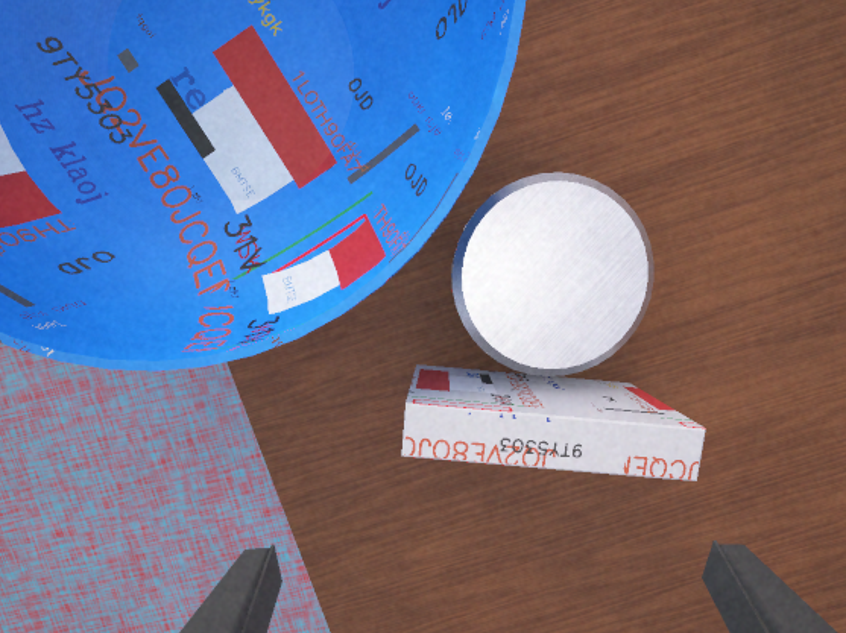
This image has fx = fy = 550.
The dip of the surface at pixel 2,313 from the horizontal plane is 86°.
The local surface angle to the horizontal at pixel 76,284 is 61°.
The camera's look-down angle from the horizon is 85°.
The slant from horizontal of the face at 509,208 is 0°.
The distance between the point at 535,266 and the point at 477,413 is 7 cm.
